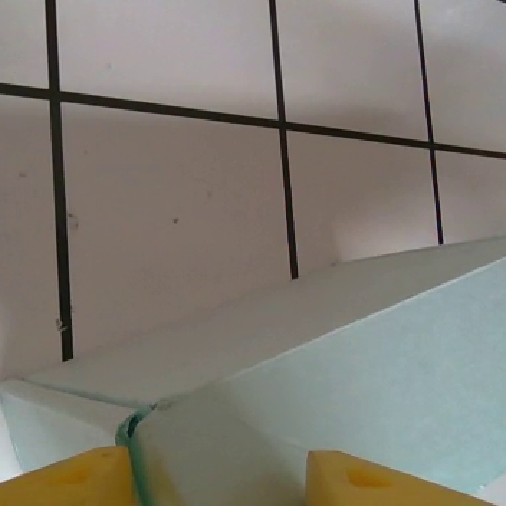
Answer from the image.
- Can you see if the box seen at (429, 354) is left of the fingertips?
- No
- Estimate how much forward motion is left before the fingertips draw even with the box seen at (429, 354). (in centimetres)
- 3 centimetres along the approach axis.
